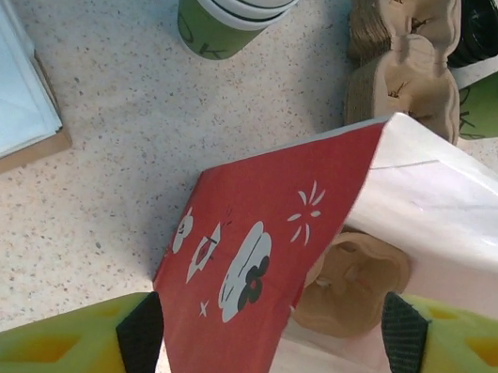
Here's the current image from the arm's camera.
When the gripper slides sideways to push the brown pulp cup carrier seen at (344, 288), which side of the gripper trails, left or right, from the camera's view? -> left
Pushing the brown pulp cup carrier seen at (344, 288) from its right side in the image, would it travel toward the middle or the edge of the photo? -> the middle
